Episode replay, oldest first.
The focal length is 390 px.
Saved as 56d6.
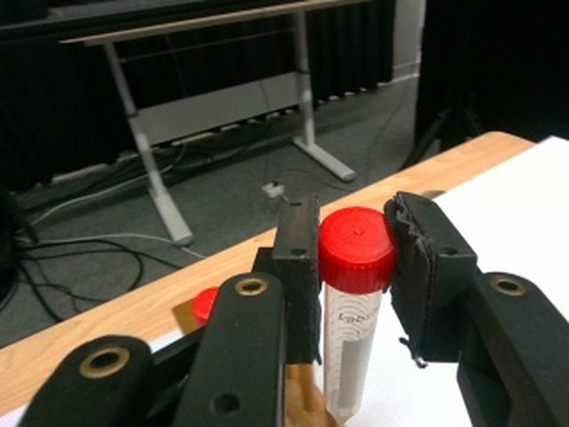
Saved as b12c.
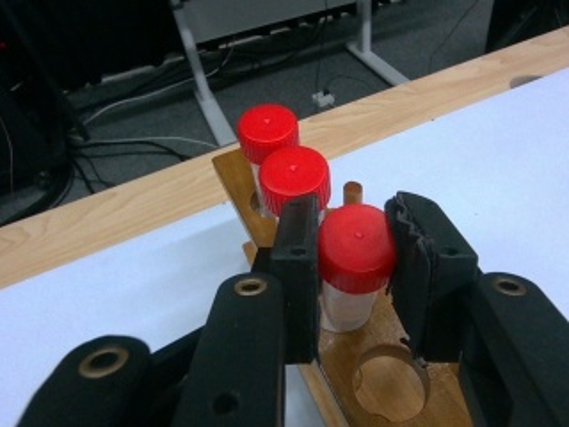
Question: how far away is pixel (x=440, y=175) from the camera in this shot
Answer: 0.29 m.

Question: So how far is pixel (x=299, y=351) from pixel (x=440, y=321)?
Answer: 0.03 m.

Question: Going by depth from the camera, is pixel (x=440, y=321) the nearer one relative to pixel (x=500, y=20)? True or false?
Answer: True.

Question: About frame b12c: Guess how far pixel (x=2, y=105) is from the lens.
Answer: 1.14 m.

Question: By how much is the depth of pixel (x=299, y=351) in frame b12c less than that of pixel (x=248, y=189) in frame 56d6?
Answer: 1.65 m.

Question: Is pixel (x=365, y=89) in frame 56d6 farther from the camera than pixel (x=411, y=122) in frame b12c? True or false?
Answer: True.

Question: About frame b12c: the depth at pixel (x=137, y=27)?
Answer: 1.82 m.

